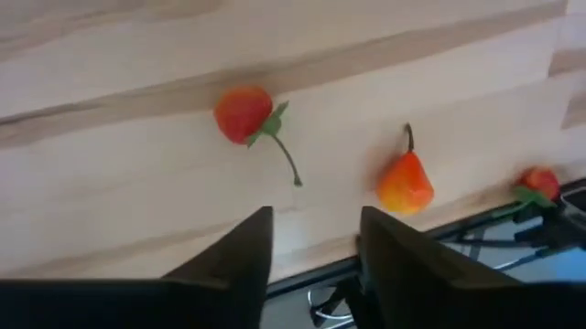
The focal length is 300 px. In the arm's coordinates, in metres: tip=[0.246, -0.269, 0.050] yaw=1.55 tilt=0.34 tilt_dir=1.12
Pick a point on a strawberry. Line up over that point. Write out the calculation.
Strawberry: pixel (244, 113)
Spot straight below the gripper: (281, 156)
Error right in the image ≈ -0.019 m
Error up in the image ≈ 0.030 m
Image right, in the arm's axes = (cos(yaw), sin(yaw)) = (cos(1.55), sin(1.55)) = (0.021, 1.000)
Image up, in the arm's axes = (-sin(yaw), cos(yaw)) = (-1.000, 0.021)
Move = error right × image right + error up × image up = -0.019 × (0.021, 1.000) + 0.030 × (-1.000, 0.021) = (-0.030, -0.018) m
New position = tip + move = (0.246, -0.269) + (-0.030, -0.018) = (0.216, -0.287) m
Length of the move = √((-0.030)² + (-0.018)²) = 0.035 m
Lined up before moving (within 0.02 m)? 0.035 ≥ 0.02, so no
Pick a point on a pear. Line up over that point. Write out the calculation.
Pear: pixel (405, 185)
Spot straight below the gripper: (281, 156)
Error right in the image ≈ 0.064 m
Error up in the image ≈ -0.018 m
Image right, in the arm's axes = (cos(yaw), sin(yaw)) = (cos(1.55), sin(1.55)) = (0.021, 1.000)
Image up, in the arm's axes = (-sin(yaw), cos(yaw)) = (-1.000, 0.021)
Move = error right × image right + error up × image up = 0.064 × (0.021, 1.000) + (-0.018) × (-1.000, 0.021) = (0.019, 0.064) m
New position = tip + move = (0.246, -0.269) + (0.019, 0.064) = (0.265, -0.205) m
Length of the move = √(0.019² + 0.064²) = 0.067 m
Lined up before moving (within 0.02 m)? 0.067 ≥ 0.02, so no
